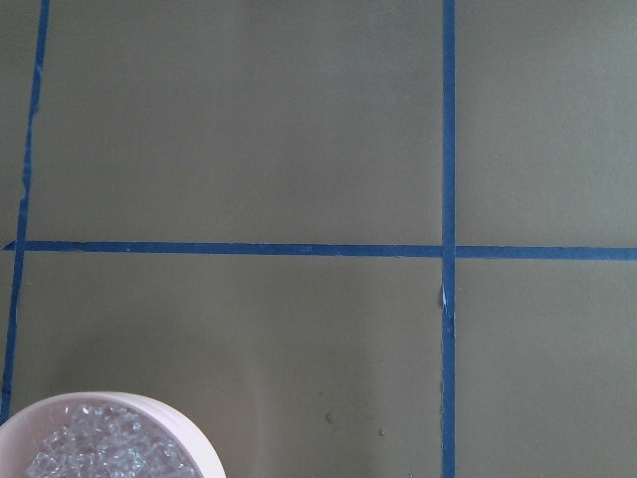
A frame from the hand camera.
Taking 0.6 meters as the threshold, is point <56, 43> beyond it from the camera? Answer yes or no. no
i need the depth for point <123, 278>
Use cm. 43.0
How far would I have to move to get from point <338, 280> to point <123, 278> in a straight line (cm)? 20.2
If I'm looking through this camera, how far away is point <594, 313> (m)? 0.369
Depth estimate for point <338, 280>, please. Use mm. 401
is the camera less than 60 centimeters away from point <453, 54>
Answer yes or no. yes
